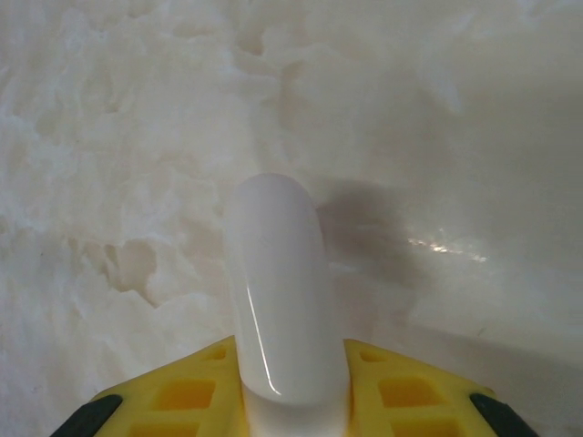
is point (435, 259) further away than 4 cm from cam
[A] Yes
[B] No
A
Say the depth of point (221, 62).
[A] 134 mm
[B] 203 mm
A
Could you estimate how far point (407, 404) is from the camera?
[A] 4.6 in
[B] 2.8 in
B
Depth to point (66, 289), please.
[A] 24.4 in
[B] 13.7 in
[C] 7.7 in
C
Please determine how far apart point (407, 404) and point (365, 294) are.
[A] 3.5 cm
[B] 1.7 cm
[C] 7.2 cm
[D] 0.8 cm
A
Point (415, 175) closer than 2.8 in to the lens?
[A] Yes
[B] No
B
